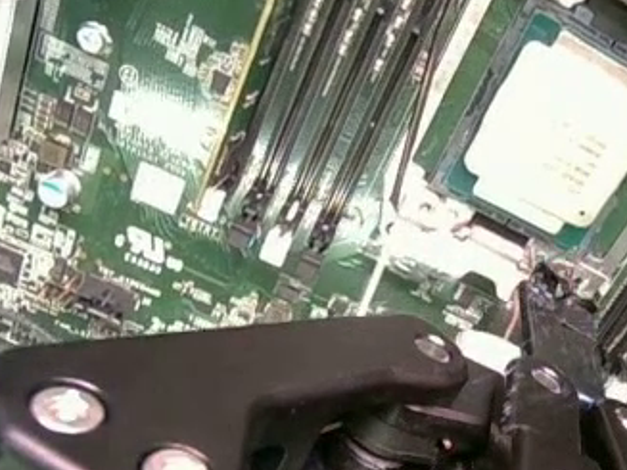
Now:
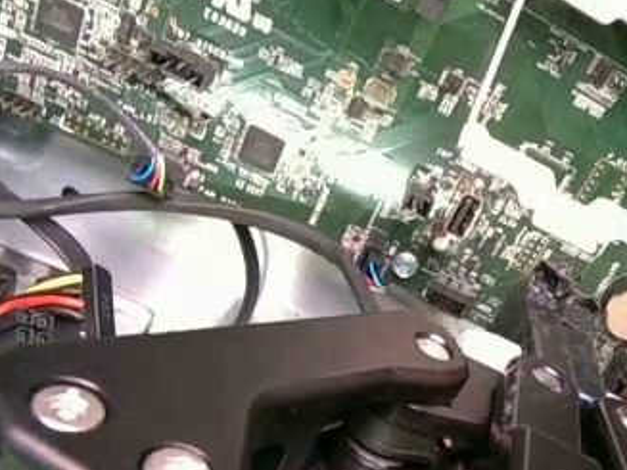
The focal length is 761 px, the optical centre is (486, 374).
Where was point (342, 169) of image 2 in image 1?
hidden
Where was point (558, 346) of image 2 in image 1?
on the gripper
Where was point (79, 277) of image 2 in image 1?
out of view
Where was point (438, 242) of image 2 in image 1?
hidden
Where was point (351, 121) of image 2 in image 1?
hidden
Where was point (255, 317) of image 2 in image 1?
out of view
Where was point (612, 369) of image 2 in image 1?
out of view
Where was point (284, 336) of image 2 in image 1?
on the gripper
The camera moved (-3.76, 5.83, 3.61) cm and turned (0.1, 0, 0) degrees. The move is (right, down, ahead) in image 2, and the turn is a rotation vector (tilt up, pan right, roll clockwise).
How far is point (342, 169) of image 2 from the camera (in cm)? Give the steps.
Same point in image 1: hidden, so can't triangulate
Depth by eye ≈ 21.9 cm
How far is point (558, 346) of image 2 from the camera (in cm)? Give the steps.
Same point in image 1: it moves with the camera, so can't triangulate
Depth by eye ≈ 14.7 cm
